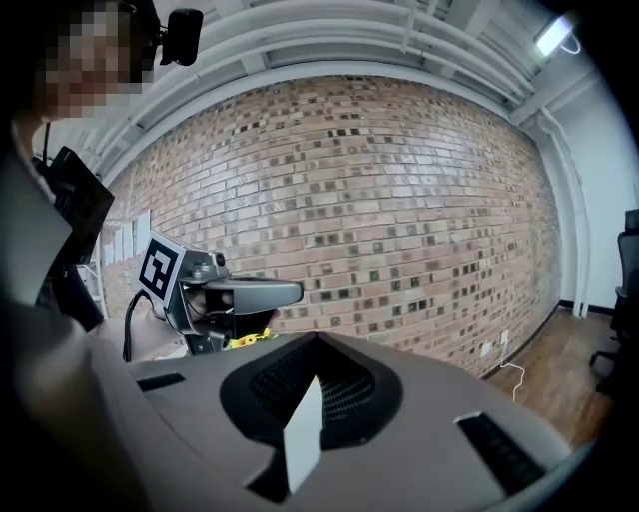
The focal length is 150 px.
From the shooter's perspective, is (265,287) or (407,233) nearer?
(265,287)

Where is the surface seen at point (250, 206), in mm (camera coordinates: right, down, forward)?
(-316, -219, 647)

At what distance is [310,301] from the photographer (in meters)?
0.628

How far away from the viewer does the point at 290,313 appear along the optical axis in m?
0.631

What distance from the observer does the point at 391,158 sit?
61.9cm

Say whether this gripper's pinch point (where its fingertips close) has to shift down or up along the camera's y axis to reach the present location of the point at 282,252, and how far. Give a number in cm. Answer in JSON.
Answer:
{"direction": "up", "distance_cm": 5.9}

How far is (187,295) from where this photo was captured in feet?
0.376

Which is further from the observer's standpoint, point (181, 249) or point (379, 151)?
point (379, 151)

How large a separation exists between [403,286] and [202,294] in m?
0.700

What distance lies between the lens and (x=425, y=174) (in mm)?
609

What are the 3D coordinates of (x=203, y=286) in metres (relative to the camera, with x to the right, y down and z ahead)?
(-0.109, 0.031, 0.121)

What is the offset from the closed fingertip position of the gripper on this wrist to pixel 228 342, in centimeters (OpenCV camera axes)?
(-9.9, 5.1, 4.0)

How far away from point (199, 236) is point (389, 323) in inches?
40.39

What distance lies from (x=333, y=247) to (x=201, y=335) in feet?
1.803

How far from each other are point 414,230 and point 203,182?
1.109 m

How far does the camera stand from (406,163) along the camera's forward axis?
61.5 centimetres

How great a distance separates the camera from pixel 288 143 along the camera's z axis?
0.644 m

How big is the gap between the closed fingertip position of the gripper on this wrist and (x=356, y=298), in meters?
0.557

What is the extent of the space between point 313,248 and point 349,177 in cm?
36.0

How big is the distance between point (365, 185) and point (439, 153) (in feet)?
1.720

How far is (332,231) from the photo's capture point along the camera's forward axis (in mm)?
627

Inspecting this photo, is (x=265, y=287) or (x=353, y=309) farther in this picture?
(x=353, y=309)

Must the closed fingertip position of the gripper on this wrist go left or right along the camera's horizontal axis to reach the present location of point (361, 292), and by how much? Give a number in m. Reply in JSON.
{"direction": "right", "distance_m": 0.193}

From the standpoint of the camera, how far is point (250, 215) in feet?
2.120

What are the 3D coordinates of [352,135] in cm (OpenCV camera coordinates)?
(17.3, -59.1, 63.0)
